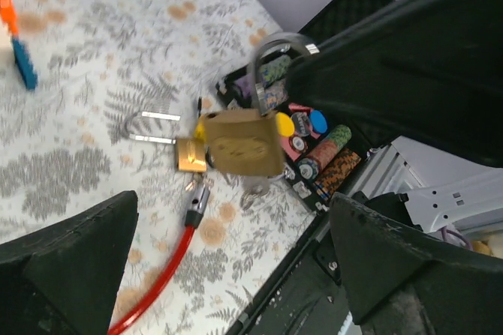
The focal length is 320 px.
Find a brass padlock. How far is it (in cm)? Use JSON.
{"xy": [241, 132], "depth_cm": 15.1}
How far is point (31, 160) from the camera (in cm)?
40.0
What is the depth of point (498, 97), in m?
0.11
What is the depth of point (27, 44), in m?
0.46
